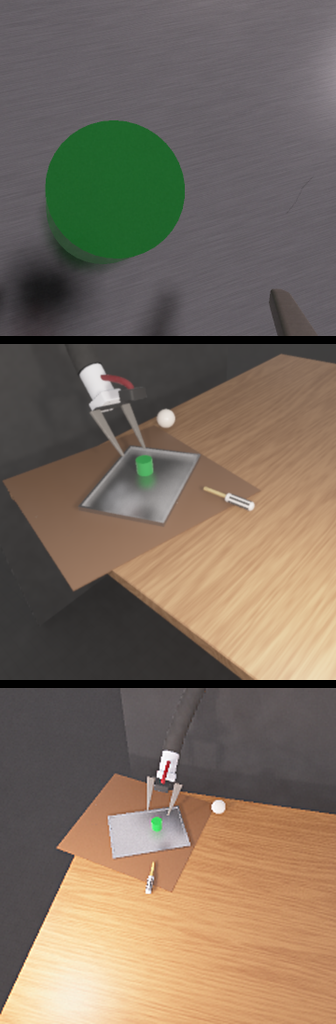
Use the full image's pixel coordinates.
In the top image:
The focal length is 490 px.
1. How far does the tray at (246,121) sit from the point at (25,134), in centimeters? A rough figure will do. Answer in JSON.
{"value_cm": 8}
2. what's the real distance the cylinder at (113,191) to the point at (64,64)
Give it in centimeters. A rough figure will do. Answer in JSON.
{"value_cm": 6}
3. I'd like the distance from the camera to the tray at (246,121). Give it in centimeters. A rough figure will do. Answer in JSON.
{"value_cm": 18}
4. What distance separates the point at (124,96) from the point at (5,188), in centimeters? A rough figure will do. Answer in JSON.
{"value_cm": 5}
